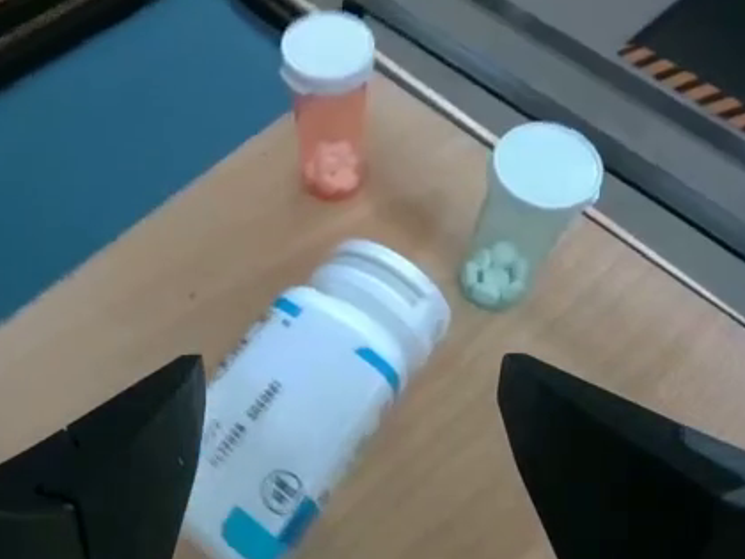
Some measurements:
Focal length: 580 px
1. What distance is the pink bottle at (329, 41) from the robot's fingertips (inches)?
4.1
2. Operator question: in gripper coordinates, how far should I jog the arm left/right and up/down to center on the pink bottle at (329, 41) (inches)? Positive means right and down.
(-0.3, -2.5)
